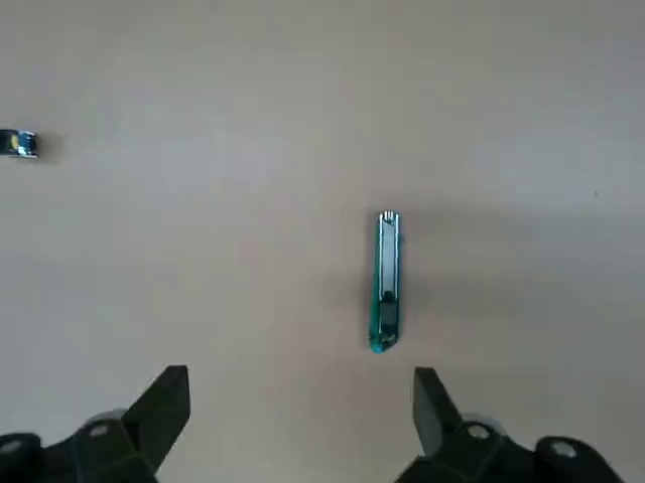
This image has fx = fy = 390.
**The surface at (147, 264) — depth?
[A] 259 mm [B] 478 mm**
B

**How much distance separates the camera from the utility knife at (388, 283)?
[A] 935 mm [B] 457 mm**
B

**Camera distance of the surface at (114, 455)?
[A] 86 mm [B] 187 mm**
A

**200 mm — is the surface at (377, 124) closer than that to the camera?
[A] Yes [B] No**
B

